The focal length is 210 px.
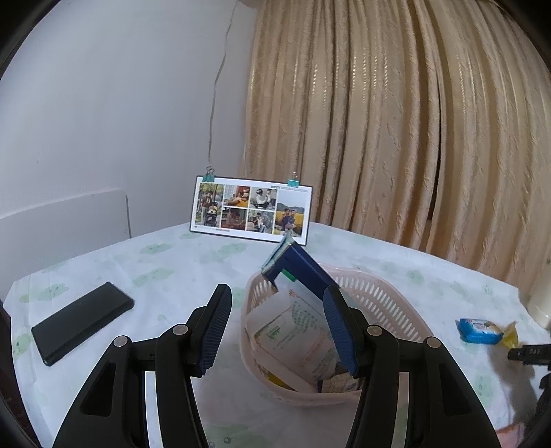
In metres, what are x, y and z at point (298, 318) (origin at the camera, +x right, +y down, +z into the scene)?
(0.019, 0.075, 0.175)

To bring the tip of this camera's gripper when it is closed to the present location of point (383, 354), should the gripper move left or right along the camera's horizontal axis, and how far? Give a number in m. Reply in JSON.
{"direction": "right", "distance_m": 0.037}

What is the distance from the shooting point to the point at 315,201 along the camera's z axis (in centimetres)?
101.9

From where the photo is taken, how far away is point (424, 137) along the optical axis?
0.664m

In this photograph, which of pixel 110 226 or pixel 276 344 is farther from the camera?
pixel 110 226

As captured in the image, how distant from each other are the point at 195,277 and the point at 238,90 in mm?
1163

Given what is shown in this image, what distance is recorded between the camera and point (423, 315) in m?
0.266

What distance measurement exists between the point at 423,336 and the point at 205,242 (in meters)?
0.438

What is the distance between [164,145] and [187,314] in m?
0.866

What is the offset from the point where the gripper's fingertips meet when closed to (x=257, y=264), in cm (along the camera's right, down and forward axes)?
(-3.4, 2.4, 26.0)

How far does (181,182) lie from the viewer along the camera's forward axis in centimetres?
95.5

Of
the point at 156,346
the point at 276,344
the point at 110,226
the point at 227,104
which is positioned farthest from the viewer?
the point at 227,104

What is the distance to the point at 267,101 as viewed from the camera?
104.8 cm

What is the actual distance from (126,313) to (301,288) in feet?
0.729

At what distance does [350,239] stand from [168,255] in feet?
1.402

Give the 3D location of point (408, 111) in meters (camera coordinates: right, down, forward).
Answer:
(0.582, -0.534, 0.679)

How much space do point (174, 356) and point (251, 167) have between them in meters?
1.238

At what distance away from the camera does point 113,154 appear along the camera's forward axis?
627mm

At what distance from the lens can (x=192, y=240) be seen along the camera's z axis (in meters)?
0.452

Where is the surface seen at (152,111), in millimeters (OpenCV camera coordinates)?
(-548, -535, 701)

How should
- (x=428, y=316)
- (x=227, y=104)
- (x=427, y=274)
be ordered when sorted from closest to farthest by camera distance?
(x=428, y=316)
(x=427, y=274)
(x=227, y=104)

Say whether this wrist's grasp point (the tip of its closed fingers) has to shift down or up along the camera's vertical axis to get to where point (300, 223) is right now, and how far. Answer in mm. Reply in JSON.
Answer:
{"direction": "up", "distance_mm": 57}

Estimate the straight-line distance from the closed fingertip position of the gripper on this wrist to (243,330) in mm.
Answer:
44

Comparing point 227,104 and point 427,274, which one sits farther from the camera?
point 227,104

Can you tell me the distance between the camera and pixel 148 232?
0.863m

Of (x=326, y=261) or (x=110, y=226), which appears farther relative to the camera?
(x=110, y=226)

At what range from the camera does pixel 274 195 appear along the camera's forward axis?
0.499m
